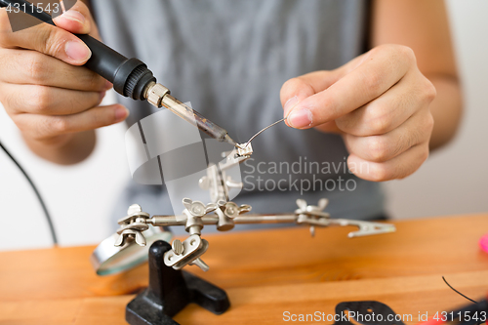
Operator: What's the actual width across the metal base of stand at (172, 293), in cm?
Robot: Roughly 6.2 cm.
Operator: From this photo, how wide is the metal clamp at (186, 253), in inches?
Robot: I'd estimate 0.5 in.
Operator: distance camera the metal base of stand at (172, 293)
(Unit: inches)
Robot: Somewhere near 10.7 in.
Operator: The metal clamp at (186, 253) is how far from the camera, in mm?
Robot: 233 mm from the camera.
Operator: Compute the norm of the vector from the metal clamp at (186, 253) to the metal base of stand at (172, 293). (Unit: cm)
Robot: About 5.3 cm, straight-line.
